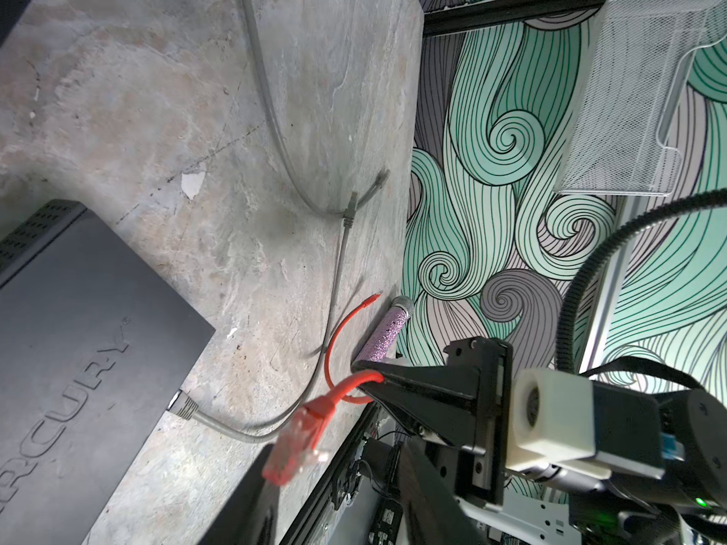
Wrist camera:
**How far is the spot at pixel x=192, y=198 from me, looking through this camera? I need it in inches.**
7.7

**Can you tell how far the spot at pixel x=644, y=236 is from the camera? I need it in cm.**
62.5

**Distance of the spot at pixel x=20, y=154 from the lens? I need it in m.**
0.118

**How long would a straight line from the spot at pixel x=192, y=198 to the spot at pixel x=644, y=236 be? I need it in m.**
0.771

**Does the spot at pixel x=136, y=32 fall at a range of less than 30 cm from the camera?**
Yep

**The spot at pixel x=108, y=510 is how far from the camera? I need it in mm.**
166

